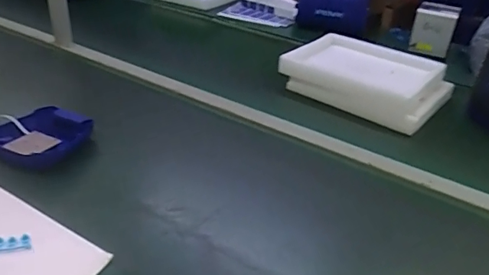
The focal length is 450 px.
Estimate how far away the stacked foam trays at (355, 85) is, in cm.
121.1
